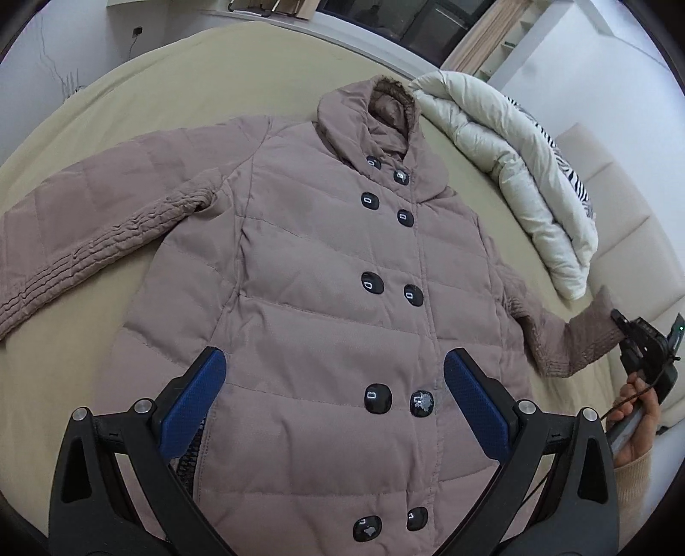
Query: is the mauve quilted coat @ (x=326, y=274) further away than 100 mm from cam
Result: Yes.
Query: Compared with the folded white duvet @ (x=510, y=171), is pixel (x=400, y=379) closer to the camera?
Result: Yes.
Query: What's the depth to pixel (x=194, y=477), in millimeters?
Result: Pixel (x=194, y=477) sits about 122 mm away.
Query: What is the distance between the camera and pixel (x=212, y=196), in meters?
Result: The camera is 0.228 m from pixel (x=212, y=196).
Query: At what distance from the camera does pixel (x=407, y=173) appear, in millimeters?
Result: 395 mm.
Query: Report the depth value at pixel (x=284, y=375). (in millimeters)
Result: Close to 190 mm.
